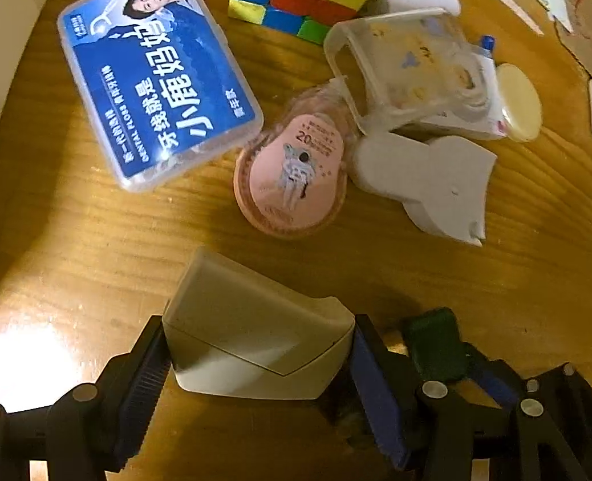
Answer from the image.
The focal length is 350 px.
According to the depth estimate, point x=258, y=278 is 4.1 inches from the camera.
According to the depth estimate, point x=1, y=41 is 3.2 inches from the camera.
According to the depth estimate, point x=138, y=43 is 4.8 inches from the camera.
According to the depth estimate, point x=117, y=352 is 6.3 inches from the camera.
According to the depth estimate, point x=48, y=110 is 5.5 inches from the camera.
